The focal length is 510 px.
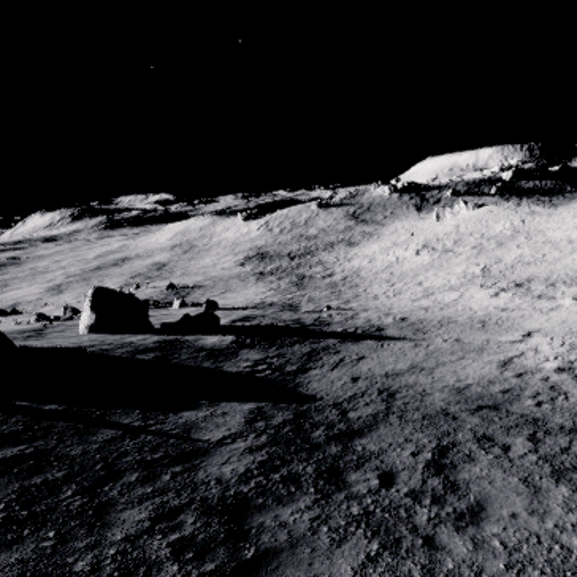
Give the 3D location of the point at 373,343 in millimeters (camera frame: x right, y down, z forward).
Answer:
(3917, 2595, 22769)

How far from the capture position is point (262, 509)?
8.29 metres

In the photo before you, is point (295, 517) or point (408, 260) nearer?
point (295, 517)

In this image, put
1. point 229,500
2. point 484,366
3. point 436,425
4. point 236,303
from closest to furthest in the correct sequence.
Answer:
1. point 229,500
2. point 436,425
3. point 484,366
4. point 236,303

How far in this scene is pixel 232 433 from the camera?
11.8 meters

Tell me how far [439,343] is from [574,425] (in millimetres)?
10318

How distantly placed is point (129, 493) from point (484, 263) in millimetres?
48818

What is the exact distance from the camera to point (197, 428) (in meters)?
12.1

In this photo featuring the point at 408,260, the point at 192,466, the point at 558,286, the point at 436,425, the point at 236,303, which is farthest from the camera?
the point at 408,260

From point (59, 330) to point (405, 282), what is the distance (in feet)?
109

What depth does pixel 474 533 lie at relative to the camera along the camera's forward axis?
298 inches

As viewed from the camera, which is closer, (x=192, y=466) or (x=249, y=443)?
(x=192, y=466)

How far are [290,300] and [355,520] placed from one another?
41.9 metres

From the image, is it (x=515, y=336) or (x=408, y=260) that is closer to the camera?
(x=515, y=336)

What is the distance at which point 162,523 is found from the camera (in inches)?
305

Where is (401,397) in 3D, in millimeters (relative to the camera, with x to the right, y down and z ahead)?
(3413, 3303, 14734)

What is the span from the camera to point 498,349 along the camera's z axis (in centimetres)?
2036

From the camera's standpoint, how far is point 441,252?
211 feet

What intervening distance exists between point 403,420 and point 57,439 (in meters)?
8.09

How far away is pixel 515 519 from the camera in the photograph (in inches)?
313

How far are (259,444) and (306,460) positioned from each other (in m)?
1.33

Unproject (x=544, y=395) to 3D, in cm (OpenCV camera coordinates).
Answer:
(763, 323, 1437)

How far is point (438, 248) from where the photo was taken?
223ft
